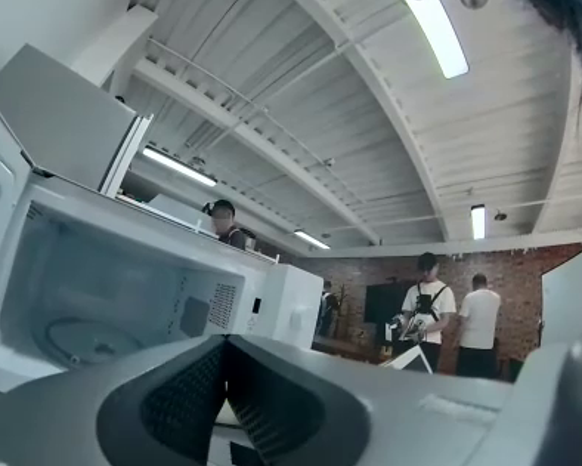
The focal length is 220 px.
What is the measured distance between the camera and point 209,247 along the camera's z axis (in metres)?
0.250

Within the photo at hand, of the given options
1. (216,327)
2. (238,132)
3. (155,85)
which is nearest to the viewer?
(216,327)

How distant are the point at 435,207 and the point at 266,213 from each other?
8.676 feet

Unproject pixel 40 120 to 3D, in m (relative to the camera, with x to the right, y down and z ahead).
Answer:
(-0.655, -0.319, 0.325)

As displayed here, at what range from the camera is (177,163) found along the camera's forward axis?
2.540 meters

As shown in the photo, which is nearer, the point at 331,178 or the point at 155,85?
the point at 155,85

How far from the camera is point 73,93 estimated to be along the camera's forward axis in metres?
0.394

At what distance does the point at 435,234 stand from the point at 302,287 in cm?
446.0

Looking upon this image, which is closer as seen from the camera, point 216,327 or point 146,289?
point 216,327

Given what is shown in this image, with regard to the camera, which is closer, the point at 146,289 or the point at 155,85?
the point at 146,289

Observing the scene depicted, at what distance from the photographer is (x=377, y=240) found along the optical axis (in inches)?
168.93

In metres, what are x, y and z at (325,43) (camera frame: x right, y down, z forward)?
(0.340, -1.439, 1.451)

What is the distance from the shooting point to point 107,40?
2.787ft

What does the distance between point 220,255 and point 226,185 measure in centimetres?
366.8

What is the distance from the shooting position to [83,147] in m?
0.444

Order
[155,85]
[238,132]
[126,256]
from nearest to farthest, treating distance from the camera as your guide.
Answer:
[126,256], [155,85], [238,132]

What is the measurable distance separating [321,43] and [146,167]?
2.995 metres

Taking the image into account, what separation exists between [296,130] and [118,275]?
7.841 feet

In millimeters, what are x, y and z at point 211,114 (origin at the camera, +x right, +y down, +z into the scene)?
(-768, -1237, 2037)

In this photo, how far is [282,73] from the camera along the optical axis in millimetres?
1735

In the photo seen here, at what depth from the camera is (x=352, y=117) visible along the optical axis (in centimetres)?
210.0

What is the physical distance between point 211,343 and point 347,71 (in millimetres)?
2138

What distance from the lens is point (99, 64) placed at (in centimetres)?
82.8
